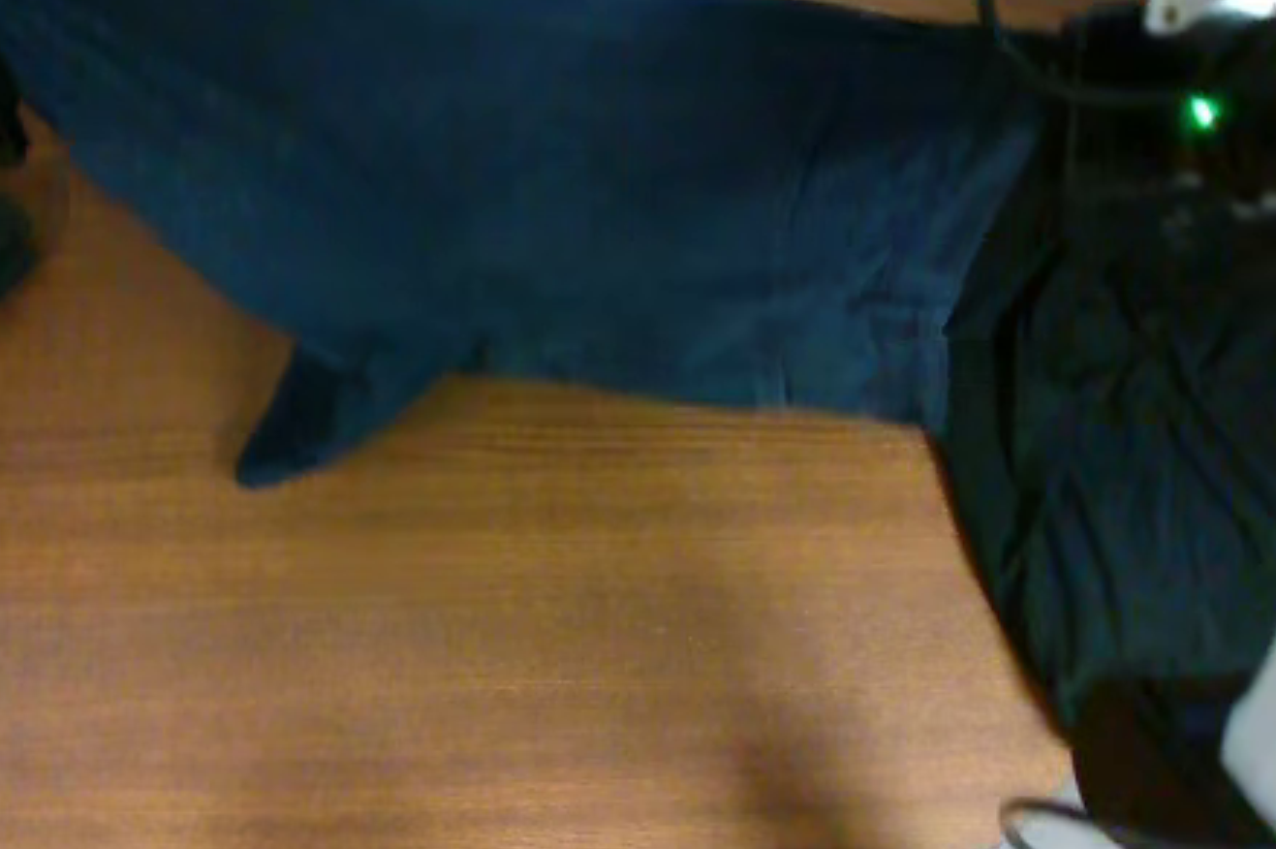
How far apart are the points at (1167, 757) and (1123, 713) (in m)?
0.031
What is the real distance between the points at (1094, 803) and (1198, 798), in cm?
8.0
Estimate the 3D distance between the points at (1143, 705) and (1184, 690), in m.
0.021
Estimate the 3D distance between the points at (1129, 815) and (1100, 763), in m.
0.026
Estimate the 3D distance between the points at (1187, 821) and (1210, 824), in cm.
1.5
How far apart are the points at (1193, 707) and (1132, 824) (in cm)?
4.8
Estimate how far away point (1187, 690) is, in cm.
48.5
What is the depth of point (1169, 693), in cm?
48.4
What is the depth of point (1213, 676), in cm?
49.5
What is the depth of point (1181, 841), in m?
0.448
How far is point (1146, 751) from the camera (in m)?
0.470
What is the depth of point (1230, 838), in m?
0.418
